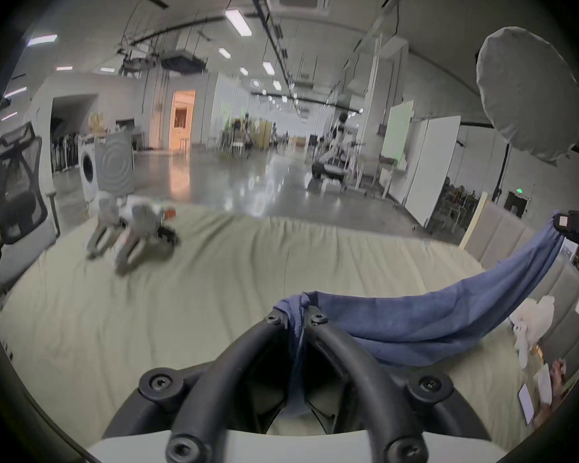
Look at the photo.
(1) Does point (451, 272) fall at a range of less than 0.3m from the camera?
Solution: no
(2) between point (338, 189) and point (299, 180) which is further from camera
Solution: Farther: point (299, 180)
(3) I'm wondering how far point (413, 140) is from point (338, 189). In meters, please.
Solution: approx 1.9m
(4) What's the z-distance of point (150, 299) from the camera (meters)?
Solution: Looks like 0.3m.
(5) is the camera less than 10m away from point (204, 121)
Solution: yes
